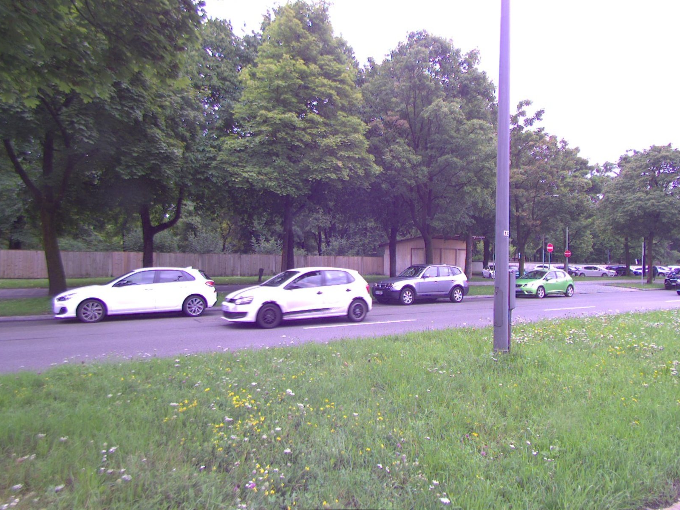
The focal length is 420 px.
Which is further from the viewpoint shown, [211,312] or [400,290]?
[400,290]

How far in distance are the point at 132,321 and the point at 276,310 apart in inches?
165

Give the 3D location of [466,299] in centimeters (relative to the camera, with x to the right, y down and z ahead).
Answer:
(535, 183, 1752)

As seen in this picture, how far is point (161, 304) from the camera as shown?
1234cm

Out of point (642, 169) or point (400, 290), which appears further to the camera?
point (642, 169)

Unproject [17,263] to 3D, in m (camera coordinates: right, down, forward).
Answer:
(-20.85, 0.52, 27.73)

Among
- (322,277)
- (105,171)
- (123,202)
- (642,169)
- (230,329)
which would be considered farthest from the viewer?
(642,169)

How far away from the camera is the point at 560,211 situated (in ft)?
77.7

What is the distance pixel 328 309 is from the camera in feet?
35.0

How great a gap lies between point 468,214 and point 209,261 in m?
20.3

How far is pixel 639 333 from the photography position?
6.95 metres

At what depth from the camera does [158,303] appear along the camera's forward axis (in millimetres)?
12276

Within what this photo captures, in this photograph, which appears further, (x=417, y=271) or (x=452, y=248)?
(x=452, y=248)

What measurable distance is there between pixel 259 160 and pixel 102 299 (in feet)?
23.6

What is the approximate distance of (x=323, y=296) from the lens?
1065 cm

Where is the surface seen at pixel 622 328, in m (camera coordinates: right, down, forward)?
(5.25, 1.31, 7.59)

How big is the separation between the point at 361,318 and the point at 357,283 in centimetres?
93

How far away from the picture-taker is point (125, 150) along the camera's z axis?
45.9 ft

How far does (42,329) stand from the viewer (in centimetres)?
943

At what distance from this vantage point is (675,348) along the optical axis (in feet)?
19.6

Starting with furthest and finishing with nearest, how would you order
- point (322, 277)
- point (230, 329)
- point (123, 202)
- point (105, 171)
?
point (123, 202), point (105, 171), point (322, 277), point (230, 329)

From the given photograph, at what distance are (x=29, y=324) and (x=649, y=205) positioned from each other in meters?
37.8

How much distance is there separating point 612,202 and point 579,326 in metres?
32.4
